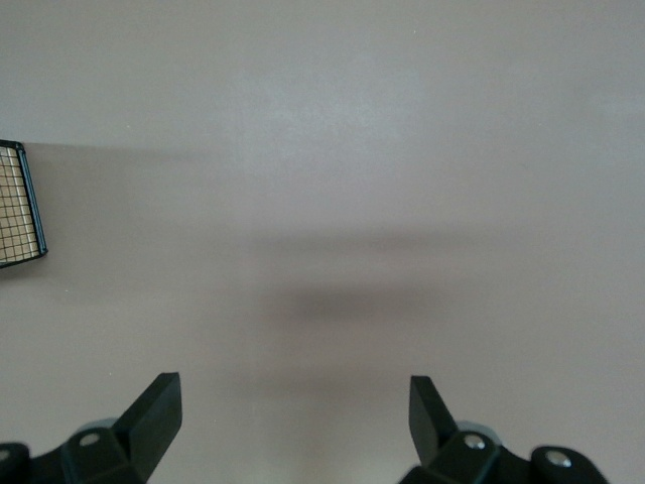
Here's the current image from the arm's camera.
- Looking at this photo, what's the depth of the spot at pixel (440, 363) (cm)?
- 56.5 centimetres
- Depth estimate for the spot at pixel (374, 283), please. [cm]
- 54.5 centimetres
- From the camera, how far is the spot at pixel (27, 374) (cm)?
- 58.6 centimetres
- How far apart are the spot at pixel (336, 358) and the spot at pixel (474, 162) in real space, point to point (cm)?
- 33.2 centimetres
- I'd like the distance from the camera to the spot at pixel (592, 253). [cm]
- 53.0 centimetres
- Please tell me the depth of the spot at pixel (474, 162) as seen from the camera. [cm]
- 51.1 centimetres
